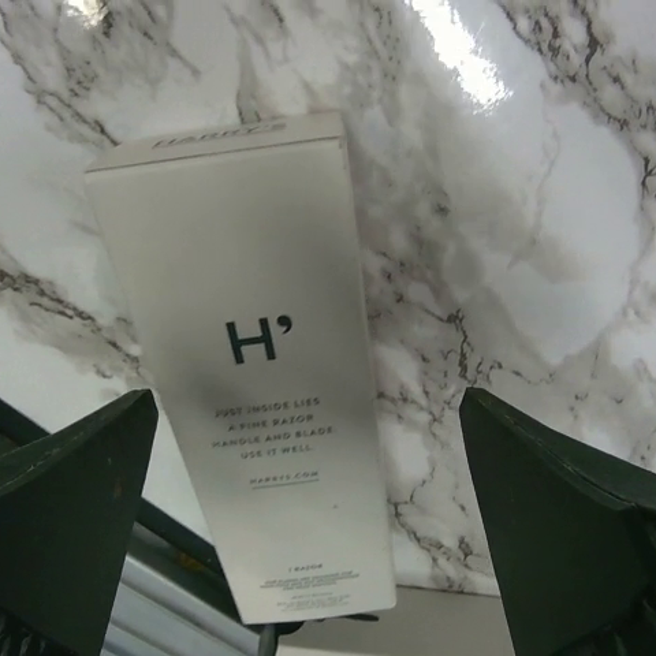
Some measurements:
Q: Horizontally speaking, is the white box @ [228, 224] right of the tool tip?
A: no
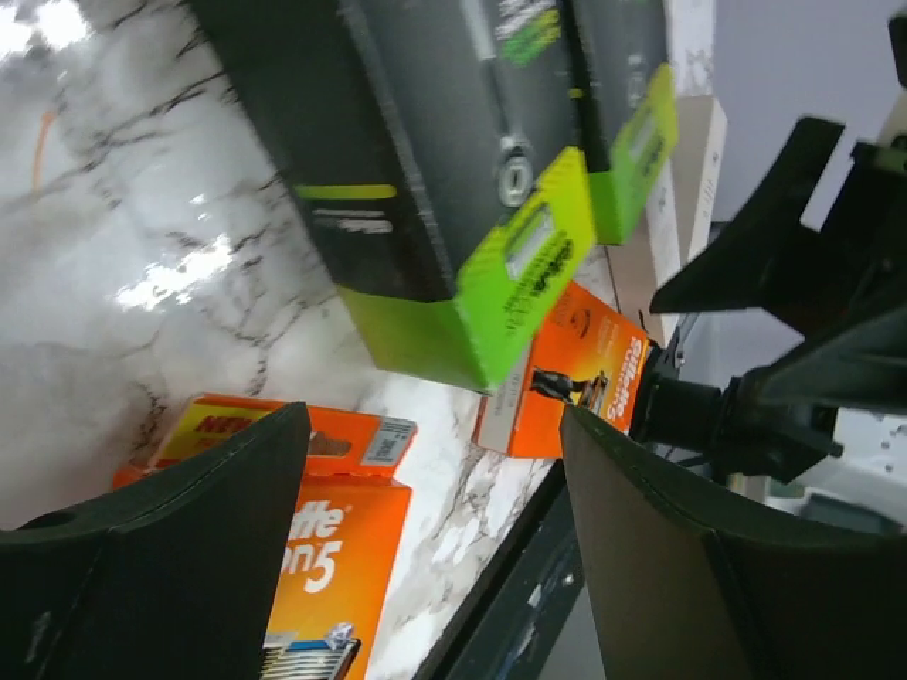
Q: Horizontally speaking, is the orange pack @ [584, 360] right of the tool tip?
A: yes
